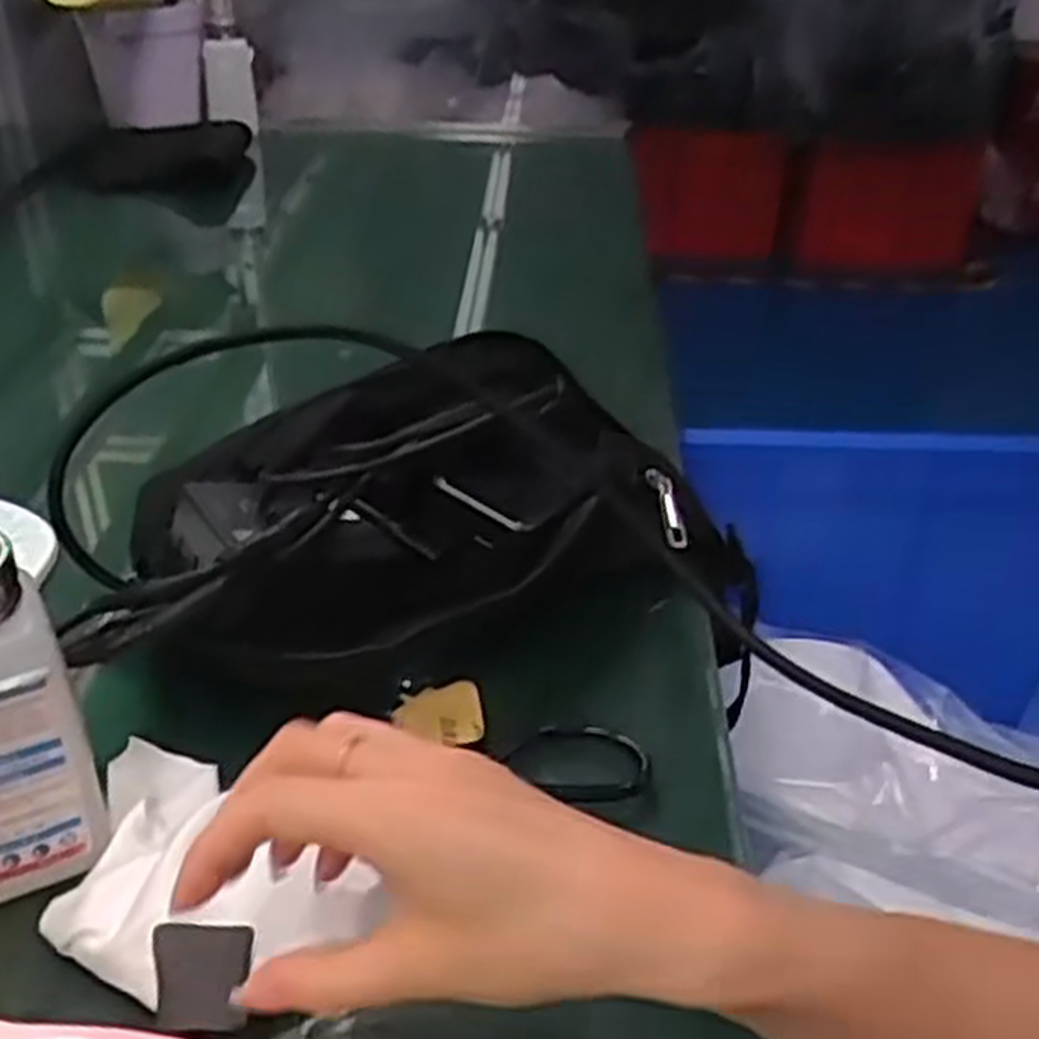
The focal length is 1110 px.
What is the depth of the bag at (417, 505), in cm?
52.6
